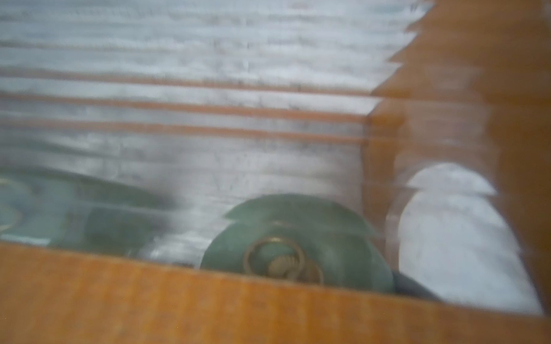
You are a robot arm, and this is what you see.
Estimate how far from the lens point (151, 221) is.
About 19.7 cm.
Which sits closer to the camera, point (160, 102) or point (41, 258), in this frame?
Point (41, 258) is nearer the lens.
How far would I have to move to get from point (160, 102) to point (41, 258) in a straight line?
roughly 22.5 cm
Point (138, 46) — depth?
26.7 cm.
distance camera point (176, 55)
25.7 cm.
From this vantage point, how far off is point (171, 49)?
It's about 26.0 cm away.
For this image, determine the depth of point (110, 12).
The depth is 29.0 cm.
